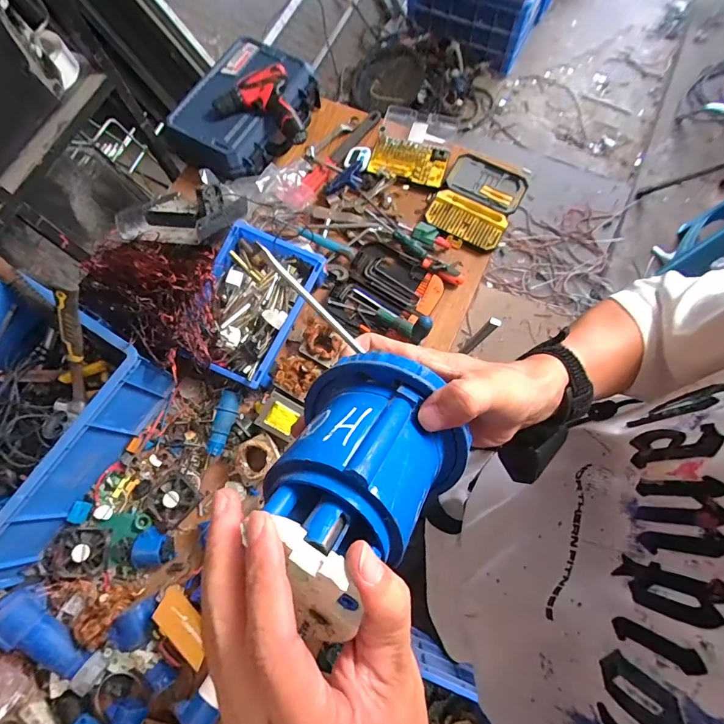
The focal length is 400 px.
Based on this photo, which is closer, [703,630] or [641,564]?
[703,630]

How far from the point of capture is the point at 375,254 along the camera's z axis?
37.34 inches

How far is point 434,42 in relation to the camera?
7.268ft

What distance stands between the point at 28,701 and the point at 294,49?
2.489 meters

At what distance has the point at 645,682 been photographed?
0.707 ft

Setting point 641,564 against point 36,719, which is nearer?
point 641,564

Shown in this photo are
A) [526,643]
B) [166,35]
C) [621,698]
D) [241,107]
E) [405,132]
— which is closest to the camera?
[621,698]

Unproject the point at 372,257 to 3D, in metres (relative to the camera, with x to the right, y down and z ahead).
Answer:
(0.024, -0.244, 0.944)

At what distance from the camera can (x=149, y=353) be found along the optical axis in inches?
28.32

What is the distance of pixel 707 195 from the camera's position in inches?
82.44

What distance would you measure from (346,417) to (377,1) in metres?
2.831

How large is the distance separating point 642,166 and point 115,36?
2.575 m

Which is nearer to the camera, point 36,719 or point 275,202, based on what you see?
point 36,719

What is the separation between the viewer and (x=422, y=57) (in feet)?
6.592

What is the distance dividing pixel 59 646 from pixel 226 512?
79.8 cm

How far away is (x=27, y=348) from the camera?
0.869m

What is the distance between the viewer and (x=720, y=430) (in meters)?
0.235

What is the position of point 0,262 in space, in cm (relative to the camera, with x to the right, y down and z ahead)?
(-59.1, -16.2, 65.9)

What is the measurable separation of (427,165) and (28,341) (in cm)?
101.2

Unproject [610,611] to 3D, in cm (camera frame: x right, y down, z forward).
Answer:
(15.5, 15.5, 25.1)

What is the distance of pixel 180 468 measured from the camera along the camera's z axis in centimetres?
82.2

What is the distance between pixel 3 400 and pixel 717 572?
108.4 centimetres

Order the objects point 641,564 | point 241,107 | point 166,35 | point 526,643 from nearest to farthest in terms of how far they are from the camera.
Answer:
point 641,564
point 526,643
point 241,107
point 166,35
